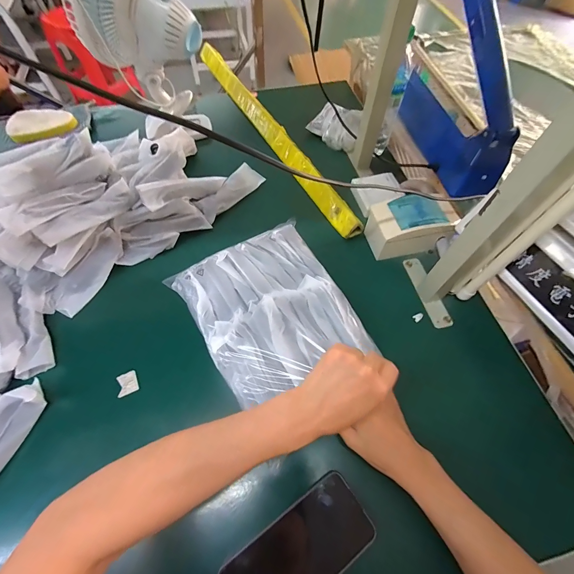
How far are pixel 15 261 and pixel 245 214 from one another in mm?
368

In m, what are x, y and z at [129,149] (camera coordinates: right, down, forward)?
(-0.310, -0.272, 0.583)

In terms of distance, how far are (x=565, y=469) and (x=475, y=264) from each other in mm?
331

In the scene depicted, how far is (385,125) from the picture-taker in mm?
635

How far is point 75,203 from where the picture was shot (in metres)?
0.469

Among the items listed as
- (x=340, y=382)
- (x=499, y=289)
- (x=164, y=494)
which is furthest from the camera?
(x=499, y=289)

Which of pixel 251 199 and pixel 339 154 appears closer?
pixel 251 199

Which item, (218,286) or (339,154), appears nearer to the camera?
(218,286)

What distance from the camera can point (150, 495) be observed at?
229 mm

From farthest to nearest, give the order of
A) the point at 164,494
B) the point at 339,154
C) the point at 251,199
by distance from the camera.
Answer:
the point at 339,154
the point at 251,199
the point at 164,494

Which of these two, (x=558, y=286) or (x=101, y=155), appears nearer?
(x=558, y=286)

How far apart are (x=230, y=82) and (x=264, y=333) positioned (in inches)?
27.99

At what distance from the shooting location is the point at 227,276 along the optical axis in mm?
426

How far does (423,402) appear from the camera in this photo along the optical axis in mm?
703

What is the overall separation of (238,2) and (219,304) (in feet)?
7.590

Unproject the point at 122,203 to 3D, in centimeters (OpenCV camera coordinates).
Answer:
(-26.6, -13.5, 47.8)

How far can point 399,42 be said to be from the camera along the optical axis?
443 mm

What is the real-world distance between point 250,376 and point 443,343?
1.756 ft

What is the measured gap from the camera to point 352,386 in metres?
0.286

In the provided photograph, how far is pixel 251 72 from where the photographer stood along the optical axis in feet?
6.784

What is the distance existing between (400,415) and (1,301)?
55.2 cm

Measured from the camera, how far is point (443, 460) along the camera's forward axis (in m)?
0.624

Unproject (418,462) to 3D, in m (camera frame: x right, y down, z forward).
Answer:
(0.149, 0.198, 0.332)
